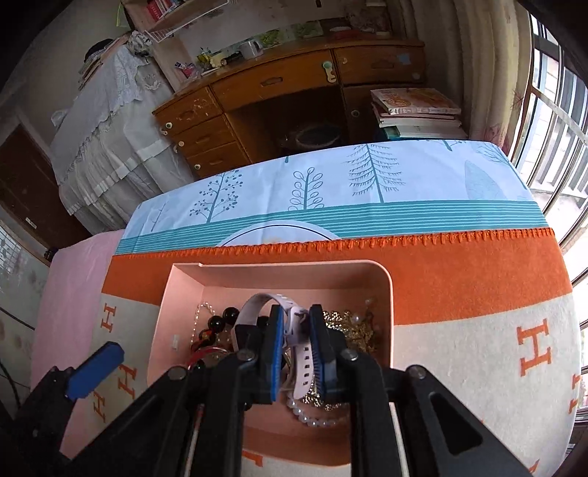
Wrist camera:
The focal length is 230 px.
Input: Can you tell how far the surface at [169, 113] is from the camera in centimeters? Answer in JSON.
Output: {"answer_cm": 76.5}
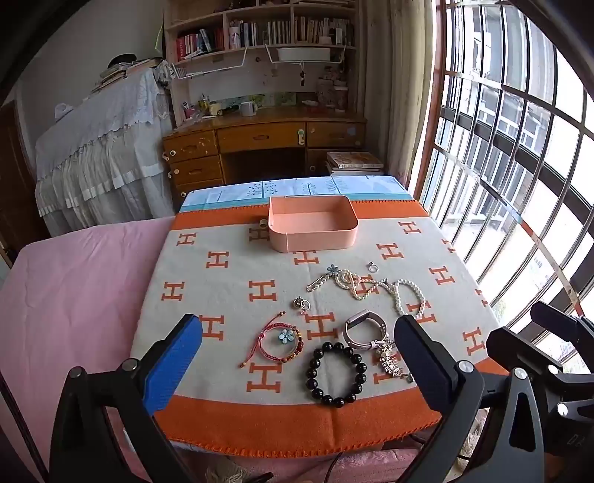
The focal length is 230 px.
Input: Can you tell how far the surface at [385, 68] is from the camera in centimeters? Answer in JSON.
Output: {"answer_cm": 76.0}
